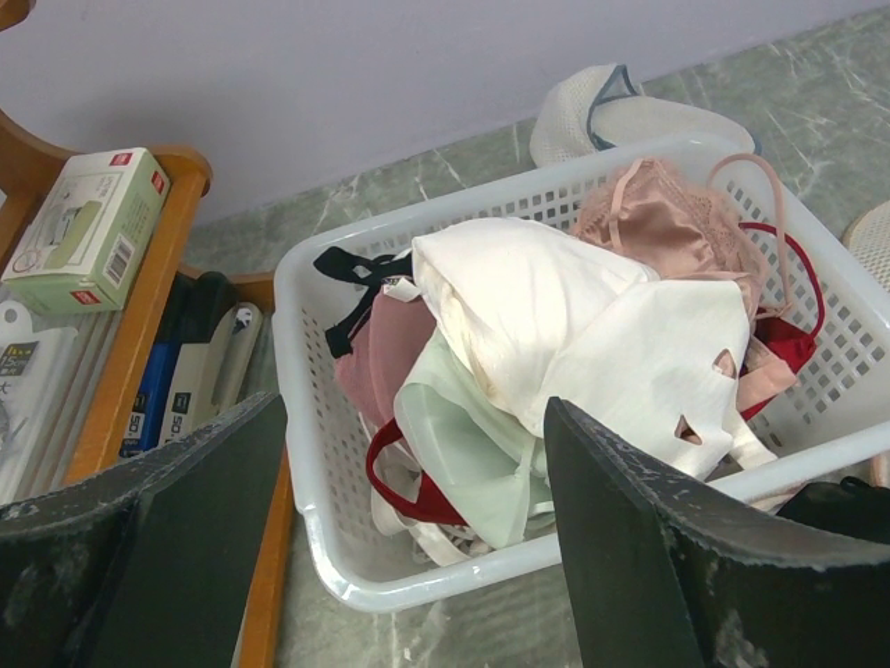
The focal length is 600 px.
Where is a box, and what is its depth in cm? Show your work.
Position in the image: (73, 265)
Opposite edges: (41, 207), (143, 255)
Size in pixels = sqrt((143 - 41)^2 + (255 - 207)^2) = 113 px
True size ≈ 6.8 cm
Distance = focal length * true size / size in pixels = 600 * 6.8 / 113 = 36.1 cm
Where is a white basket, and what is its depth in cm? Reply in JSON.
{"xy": [871, 400], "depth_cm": 34.1}
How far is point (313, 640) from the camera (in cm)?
37.7
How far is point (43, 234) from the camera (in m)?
0.35
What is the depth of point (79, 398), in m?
0.32
